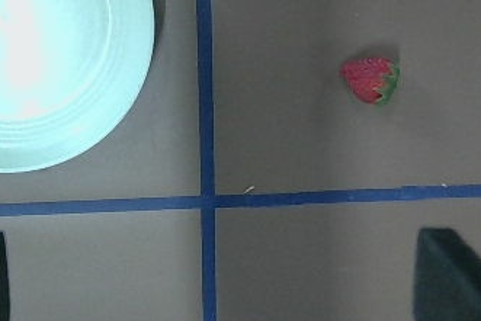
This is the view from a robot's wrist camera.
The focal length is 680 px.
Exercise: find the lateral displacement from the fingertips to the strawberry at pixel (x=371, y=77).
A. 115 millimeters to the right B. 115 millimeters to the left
A. 115 millimeters to the right
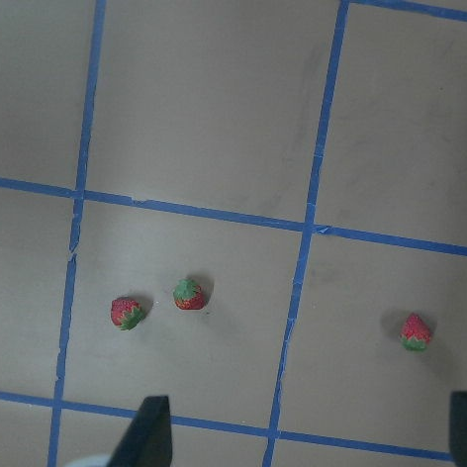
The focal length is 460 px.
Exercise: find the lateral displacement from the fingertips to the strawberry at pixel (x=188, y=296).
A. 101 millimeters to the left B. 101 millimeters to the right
A. 101 millimeters to the left
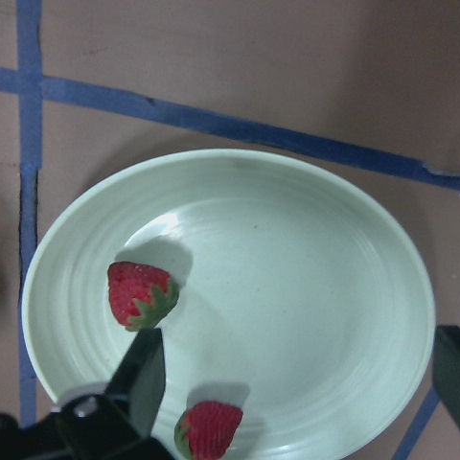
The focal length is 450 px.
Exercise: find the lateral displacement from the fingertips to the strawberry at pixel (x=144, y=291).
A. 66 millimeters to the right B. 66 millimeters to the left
B. 66 millimeters to the left
